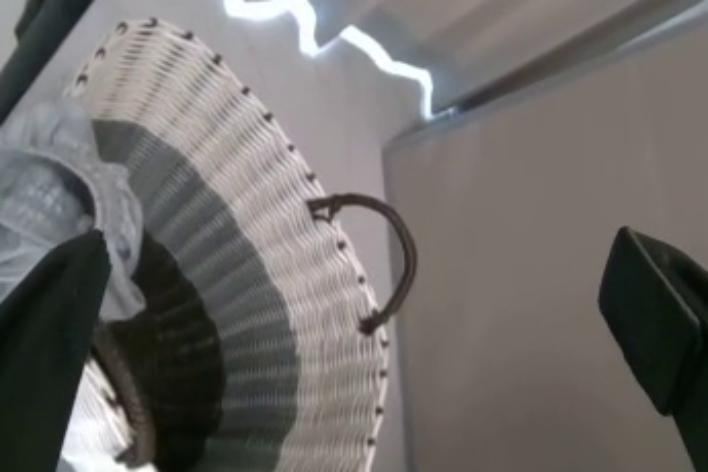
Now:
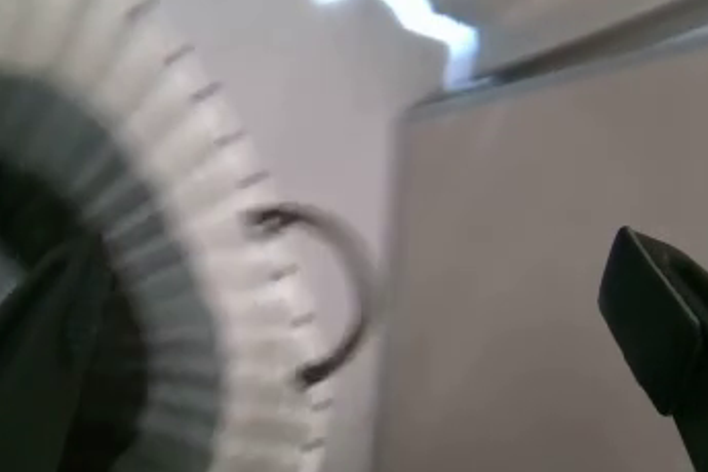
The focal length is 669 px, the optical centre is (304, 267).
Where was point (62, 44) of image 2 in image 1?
[154, 92]
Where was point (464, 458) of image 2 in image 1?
[490, 427]
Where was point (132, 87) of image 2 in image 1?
[209, 118]
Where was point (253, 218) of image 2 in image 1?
[313, 207]
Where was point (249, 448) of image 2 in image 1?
[327, 396]
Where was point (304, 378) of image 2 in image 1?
[369, 322]
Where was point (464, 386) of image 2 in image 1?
[480, 365]
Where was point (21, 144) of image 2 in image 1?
hidden
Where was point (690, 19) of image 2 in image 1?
[618, 35]
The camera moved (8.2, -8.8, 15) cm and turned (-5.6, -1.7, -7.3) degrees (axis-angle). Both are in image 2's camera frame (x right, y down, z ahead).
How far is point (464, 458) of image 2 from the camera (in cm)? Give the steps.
Same point in image 1: (490, 427)
Lens distortion: small
Without the rotation = (490, 427) rotated by (5.6, 1.7, 7.3) degrees = (490, 384)
Shift in y = 384 − 458 = -74 px
Pixels from centre = 384 − 267 = 117 px
Depth = (focal length × move down − pixels from centre × move ahead) ÷ shift = (669 × (-8.8) − 117 × 15) ÷ (-74) = (-5887.2 − 1755) ÷ (-74) = -7642.2 ÷ (-74) = 103.3 cm
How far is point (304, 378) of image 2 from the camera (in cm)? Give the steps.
Same point in image 1: (369, 322)
Lens distortion: small
Without the rotation = (369, 322) rotated by (5.6, 1.7, 7.3) degrees = (385, 266)
Shift in y = 266 − 378 = -112 px
Pixels from centre = 266 − 267 = -1 px
Depth = (focal length × move down − pixels from centre × move ahead) ÷ shift = (669 × (-8.8) − (-1) × 15) ÷ (-112) = (-5887.2 − (-15)) ÷ (-112) = -5872.2 ÷ (-112) = 52.4 cm
